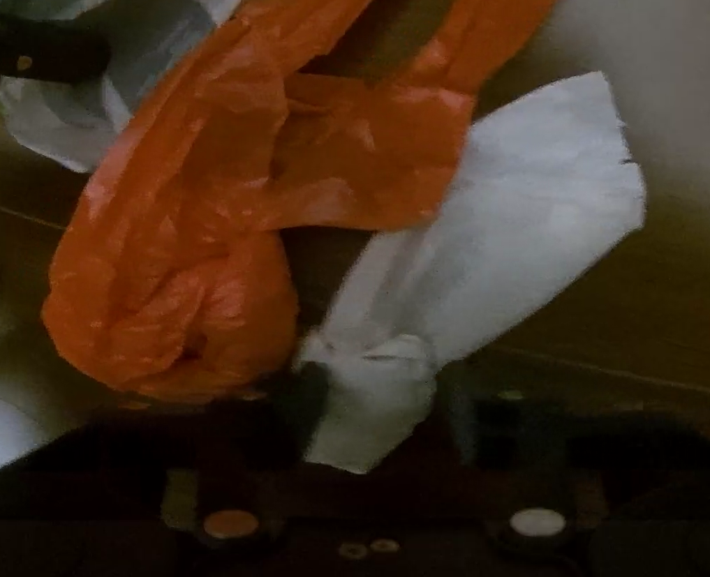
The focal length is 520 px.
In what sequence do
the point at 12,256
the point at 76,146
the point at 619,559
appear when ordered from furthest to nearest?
the point at 12,256
the point at 76,146
the point at 619,559

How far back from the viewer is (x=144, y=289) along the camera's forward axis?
0.13m

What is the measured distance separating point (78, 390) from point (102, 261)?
5.49 inches

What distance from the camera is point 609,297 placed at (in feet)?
0.46

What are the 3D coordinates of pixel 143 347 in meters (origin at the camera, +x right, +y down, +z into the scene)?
(-0.059, 0.017, 0.135)

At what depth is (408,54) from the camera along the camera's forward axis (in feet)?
0.41

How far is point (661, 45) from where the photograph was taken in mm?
107

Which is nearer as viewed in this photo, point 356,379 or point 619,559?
point 619,559

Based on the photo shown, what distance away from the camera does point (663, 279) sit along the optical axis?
0.13 meters

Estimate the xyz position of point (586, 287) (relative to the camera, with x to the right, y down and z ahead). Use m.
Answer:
(0.067, 0.000, 0.140)

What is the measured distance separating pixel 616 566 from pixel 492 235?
8.8 centimetres

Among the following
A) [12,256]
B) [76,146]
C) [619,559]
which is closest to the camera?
[619,559]

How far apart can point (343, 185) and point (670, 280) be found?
9.8 centimetres

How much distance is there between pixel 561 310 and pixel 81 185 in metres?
0.18

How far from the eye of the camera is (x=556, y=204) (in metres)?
0.12

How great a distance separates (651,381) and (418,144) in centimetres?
10.8

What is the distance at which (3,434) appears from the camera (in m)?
0.29

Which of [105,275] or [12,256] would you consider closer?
[105,275]

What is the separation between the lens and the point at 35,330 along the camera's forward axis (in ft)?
0.74

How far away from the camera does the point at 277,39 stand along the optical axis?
0.11 meters

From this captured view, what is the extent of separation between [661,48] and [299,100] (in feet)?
0.31

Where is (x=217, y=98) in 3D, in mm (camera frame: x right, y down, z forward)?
(-33, -44, 113)
